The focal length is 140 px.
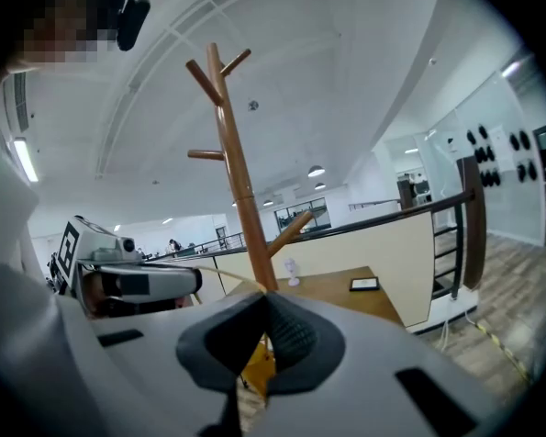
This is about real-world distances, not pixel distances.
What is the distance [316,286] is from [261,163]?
461.8cm

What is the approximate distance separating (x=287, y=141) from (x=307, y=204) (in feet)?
12.293

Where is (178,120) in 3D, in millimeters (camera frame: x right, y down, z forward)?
(-1825, -1930, 2063)

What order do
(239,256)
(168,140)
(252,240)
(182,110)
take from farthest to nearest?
1. (168,140)
2. (182,110)
3. (239,256)
4. (252,240)

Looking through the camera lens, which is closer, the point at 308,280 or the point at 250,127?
the point at 308,280

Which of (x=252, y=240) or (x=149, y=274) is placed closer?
(x=149, y=274)

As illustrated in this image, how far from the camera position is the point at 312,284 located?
2.692ft

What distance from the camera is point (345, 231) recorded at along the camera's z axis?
2.838 feet

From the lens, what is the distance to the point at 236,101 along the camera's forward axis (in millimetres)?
2138

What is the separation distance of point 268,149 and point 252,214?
430.0cm

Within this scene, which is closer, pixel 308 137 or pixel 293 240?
pixel 293 240

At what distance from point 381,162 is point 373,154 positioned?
0.333 m

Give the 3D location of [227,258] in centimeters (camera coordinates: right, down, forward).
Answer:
(-42.6, 37.3, 122.5)

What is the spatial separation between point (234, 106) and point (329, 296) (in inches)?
126.56

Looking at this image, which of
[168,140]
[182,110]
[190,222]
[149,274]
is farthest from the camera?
[190,222]

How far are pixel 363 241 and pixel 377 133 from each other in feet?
7.427

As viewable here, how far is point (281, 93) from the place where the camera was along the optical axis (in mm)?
2193

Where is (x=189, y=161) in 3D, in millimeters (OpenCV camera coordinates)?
(-2302, -1607, 3340)

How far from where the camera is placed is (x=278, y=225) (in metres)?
6.837

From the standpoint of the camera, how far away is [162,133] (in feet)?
7.098

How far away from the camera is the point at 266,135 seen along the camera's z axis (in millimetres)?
3361

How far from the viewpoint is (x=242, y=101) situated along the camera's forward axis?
7.166 feet

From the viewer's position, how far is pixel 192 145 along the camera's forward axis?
9.350ft
